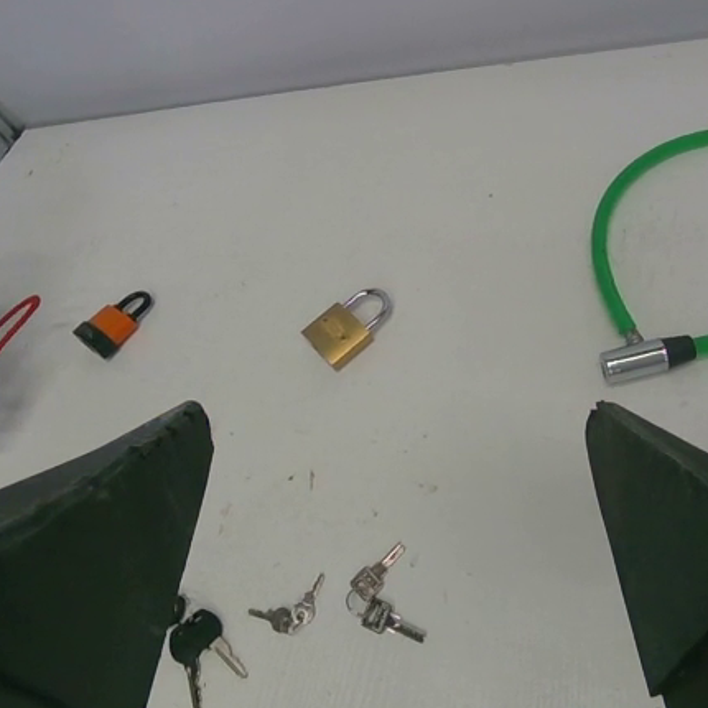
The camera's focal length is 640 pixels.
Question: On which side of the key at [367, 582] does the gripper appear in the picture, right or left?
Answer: right

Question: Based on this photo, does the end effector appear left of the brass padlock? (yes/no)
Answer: no

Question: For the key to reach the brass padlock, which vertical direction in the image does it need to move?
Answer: up

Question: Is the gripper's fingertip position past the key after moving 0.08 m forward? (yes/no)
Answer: yes

